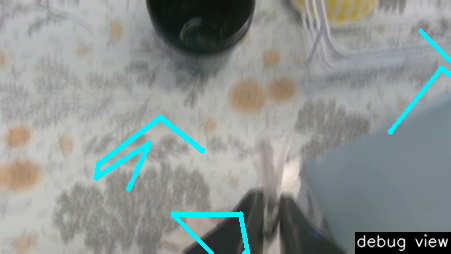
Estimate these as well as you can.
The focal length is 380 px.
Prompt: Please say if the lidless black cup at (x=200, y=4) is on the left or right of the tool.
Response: Left

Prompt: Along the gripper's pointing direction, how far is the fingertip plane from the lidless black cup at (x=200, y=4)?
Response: Approx. 0.27 m

